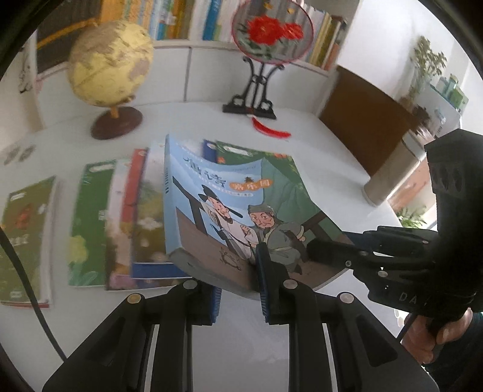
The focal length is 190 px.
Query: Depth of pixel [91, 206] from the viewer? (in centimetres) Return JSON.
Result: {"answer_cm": 21.4}
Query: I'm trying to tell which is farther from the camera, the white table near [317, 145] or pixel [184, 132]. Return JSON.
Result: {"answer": "white table near [317, 145]"}
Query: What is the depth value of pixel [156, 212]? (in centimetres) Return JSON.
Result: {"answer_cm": 21.9}
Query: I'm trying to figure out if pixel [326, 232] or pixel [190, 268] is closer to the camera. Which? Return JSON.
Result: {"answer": "pixel [190, 268]"}
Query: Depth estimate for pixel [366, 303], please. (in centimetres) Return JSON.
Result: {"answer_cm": 21.7}
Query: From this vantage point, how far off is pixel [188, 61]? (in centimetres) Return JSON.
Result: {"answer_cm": 37.6}
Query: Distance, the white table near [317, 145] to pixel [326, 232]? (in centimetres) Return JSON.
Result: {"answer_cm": 38.6}
